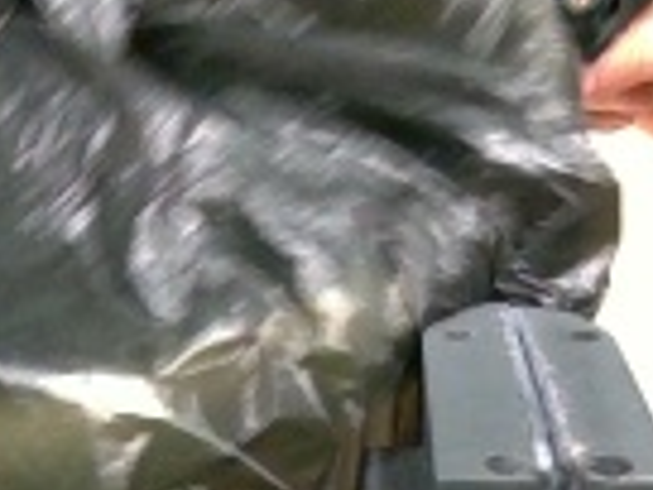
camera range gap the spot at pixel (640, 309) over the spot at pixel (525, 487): 36.2 centimetres
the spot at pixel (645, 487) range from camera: 7.9 centimetres
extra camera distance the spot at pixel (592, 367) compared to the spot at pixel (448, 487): 2.1 centimetres
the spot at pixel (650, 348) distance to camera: 42.4 centimetres
